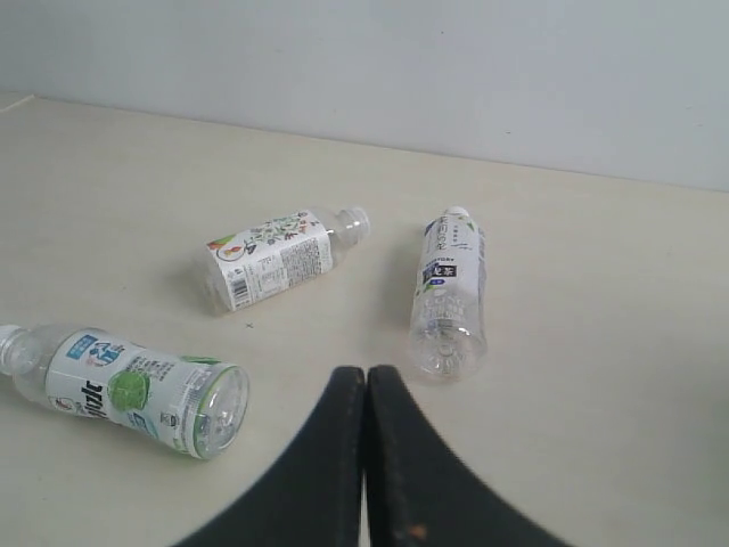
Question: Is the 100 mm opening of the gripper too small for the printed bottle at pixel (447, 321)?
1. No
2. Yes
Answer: 1.

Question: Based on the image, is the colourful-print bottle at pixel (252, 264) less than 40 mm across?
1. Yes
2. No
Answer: 2.

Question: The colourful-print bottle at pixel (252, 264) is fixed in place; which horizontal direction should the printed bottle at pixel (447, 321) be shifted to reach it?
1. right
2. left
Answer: 2.

